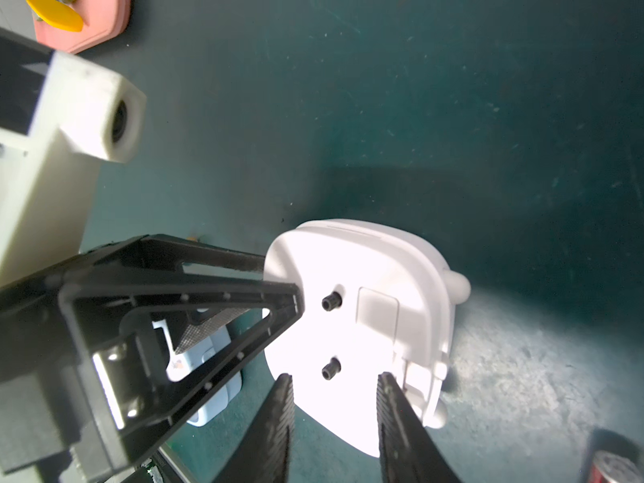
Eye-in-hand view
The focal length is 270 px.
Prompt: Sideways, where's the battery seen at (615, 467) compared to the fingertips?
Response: 4 in to the right

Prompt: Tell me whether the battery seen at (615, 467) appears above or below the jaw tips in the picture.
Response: below

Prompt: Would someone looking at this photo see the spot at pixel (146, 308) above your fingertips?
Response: yes

